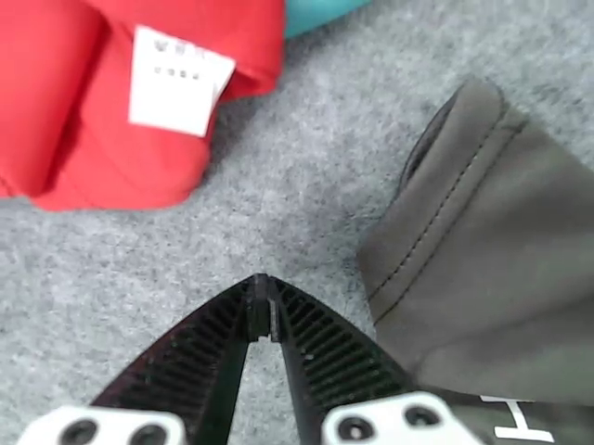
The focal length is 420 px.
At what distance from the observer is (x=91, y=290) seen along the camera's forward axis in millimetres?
139

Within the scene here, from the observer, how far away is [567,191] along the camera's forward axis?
12.5 cm

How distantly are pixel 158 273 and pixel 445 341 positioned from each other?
3.95 inches

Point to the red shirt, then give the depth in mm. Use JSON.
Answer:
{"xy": [66, 139], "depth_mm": 103}

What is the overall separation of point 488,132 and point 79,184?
0.363ft

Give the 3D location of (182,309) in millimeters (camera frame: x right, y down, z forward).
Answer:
(-35, 30, 142)

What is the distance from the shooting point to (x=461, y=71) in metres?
0.111

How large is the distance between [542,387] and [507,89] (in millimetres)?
100

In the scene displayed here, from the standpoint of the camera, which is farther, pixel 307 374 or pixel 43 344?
pixel 43 344

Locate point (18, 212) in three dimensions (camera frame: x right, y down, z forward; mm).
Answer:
(-81, -2, 128)

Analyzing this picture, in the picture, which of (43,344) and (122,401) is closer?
(122,401)

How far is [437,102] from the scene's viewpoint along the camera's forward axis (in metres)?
0.114

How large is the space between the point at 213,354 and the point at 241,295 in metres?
0.027

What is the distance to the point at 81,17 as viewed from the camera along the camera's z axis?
84 millimetres

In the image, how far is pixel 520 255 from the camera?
0.133m

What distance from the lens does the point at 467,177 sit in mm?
123

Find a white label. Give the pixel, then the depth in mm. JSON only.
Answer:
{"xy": [179, 82], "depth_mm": 76}

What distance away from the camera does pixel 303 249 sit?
133mm

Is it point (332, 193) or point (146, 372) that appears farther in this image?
point (332, 193)
